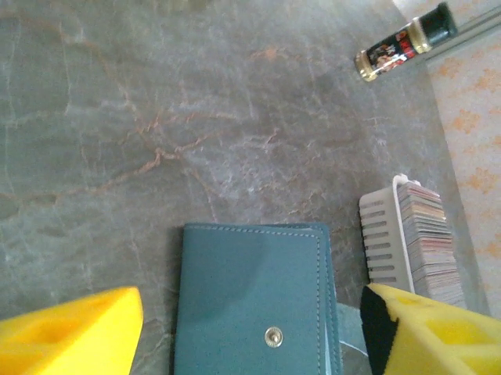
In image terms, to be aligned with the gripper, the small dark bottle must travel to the left.
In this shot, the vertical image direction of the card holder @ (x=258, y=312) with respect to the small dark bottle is down.
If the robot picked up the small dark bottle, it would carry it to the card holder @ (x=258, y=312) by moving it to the left in the frame.
